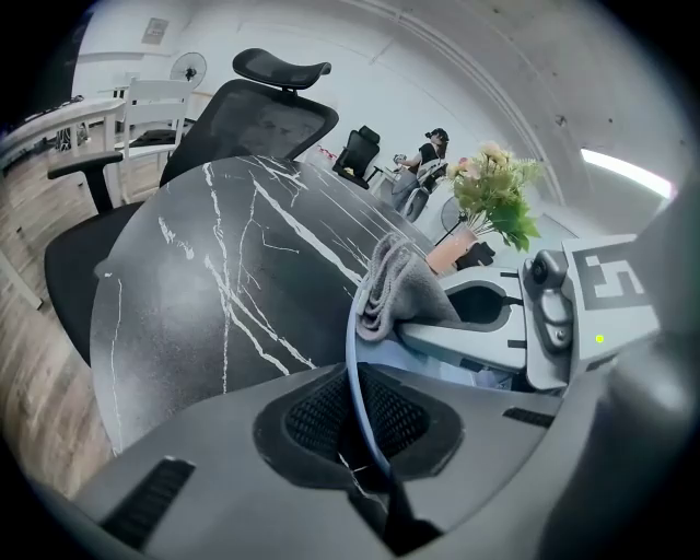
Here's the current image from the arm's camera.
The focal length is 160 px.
I need to know: is the point at (x=343, y=205) nearer the camera than the point at (x=475, y=290) is?
1) Yes
2) No
2)

Tell me: the point at (x=410, y=241) or the point at (x=224, y=380), which is nearer the camera?
1) the point at (x=224, y=380)
2) the point at (x=410, y=241)
1)

Depth-wise, the point at (x=384, y=162) or the point at (x=246, y=223): which comes first?
1) the point at (x=246, y=223)
2) the point at (x=384, y=162)
1)

How much distance lies between the point at (x=475, y=290) and the point at (x=464, y=295), point to point (inches)?
0.4 inches

If I drew a straight line from the point at (x=410, y=241) to the point at (x=343, y=205), how long would it be?
1) 8.5 inches
2) 5.1 inches
1)

does the point at (x=464, y=295) sit further than 8.9 inches away from the lens
1) Yes
2) No
2)

